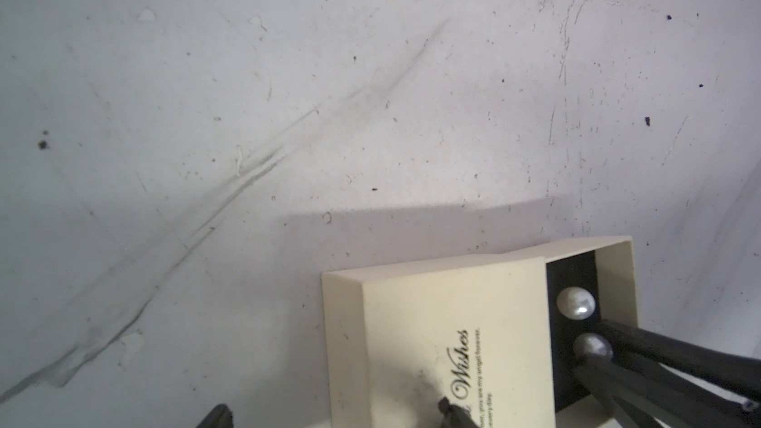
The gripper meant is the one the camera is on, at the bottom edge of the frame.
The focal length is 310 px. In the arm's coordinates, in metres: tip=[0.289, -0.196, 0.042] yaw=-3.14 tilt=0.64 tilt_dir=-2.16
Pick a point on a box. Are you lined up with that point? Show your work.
Box: pixel (434, 328)
Spot straight below the gripper: (317, 391)
Gap right in the image ≈ 0.028 m
Gap up in the image ≈ 0.026 m
Image right, in the arm's axes = (cos(yaw), sin(yaw)) = (cos(-3.14), sin(-3.14)) = (-1.000, -0.002)
Image up, in the arm's axes = (-sin(yaw), cos(yaw)) = (0.002, -1.000)
Move = gap right × image right + gap up × image up = 0.028 × (-1.000, -0.002) + 0.026 × (0.002, -1.000) = (-0.028, -0.026) m
New position = tip + move = (0.289, -0.196) + (-0.028, -0.026) = (0.261, -0.222) m
Length of the move = √((-0.028)² + (-0.026)²) = 0.038 m
Lined up (within 0.02 m)? 0.038 ≥ 0.02, so no
